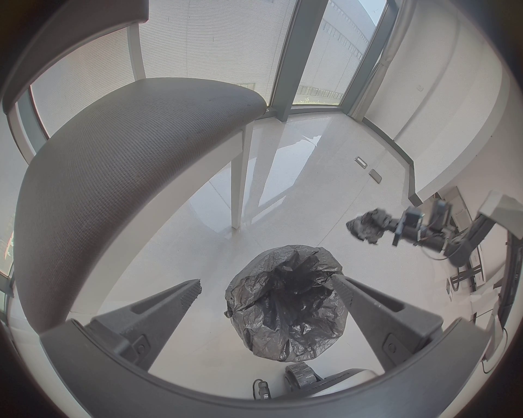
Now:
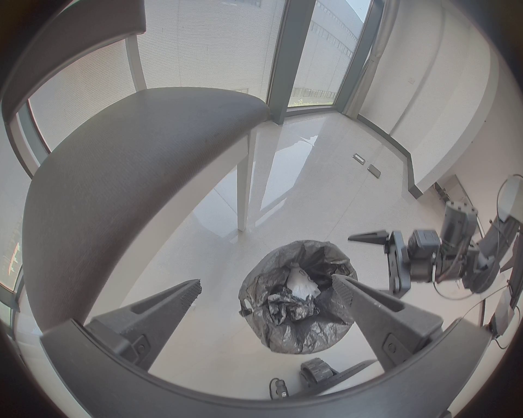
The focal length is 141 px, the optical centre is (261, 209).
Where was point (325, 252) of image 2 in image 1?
[317, 258]
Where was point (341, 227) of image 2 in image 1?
[338, 231]
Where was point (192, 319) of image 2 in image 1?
hidden
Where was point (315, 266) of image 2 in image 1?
[306, 273]
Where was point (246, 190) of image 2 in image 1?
[241, 188]
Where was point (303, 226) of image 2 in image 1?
[299, 227]
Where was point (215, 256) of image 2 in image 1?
[207, 252]
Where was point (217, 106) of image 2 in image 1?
[207, 99]
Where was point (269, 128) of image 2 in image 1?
[272, 125]
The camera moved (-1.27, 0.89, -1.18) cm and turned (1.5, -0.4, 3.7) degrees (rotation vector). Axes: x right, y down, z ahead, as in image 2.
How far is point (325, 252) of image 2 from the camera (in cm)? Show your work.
Same point in image 1: (317, 258)
Lens distortion: small
Without the rotation = (317, 258) rotated by (-1.5, 0.4, -3.7) degrees = (322, 259)
Disparity in y = 259 - 252 = 7 px, too small to triangulate
Estimated depth ≈ 29.6 cm
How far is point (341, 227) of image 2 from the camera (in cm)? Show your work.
Same point in image 1: (338, 231)
Lens distortion: too large to triangulate
Estimated depth ≈ 62.0 cm
